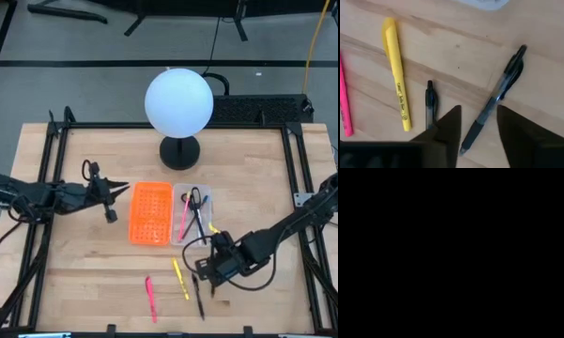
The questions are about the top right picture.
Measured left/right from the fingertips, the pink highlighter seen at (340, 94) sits 19.3 cm to the left.
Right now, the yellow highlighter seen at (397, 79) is 11.5 cm from the gripper tips.
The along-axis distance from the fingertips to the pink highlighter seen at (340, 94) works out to 10.3 cm.
